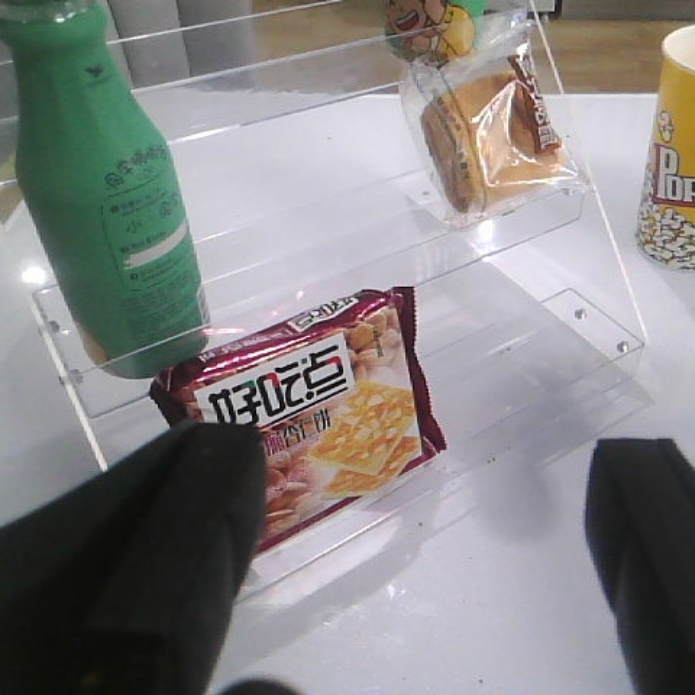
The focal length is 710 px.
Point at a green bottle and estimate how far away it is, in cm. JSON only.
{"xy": [94, 162], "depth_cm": 30.0}
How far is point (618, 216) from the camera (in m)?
0.691
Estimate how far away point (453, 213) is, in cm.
44.2
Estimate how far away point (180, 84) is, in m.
0.369
